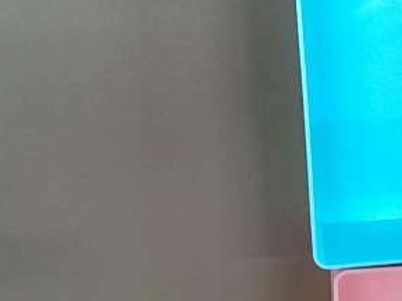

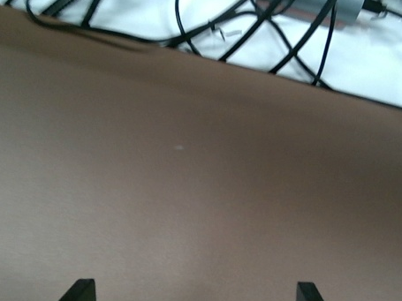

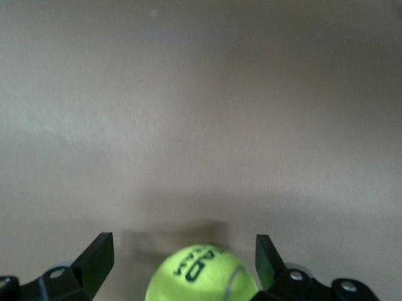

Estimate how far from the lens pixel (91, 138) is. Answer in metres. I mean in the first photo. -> 0.612
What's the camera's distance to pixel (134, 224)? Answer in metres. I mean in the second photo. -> 0.237
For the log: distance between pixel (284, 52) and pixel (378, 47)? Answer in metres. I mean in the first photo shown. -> 0.101
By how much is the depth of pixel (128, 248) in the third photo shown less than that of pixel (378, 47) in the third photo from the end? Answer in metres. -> 0.394
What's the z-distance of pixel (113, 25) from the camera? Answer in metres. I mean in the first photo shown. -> 0.586
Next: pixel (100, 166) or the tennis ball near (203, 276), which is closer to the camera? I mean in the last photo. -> tennis ball near (203, 276)
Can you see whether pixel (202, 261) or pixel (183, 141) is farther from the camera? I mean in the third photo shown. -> pixel (183, 141)
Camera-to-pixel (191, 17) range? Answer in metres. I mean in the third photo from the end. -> 0.576
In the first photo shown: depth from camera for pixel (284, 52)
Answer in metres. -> 0.573
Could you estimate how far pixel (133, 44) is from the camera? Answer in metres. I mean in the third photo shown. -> 0.182
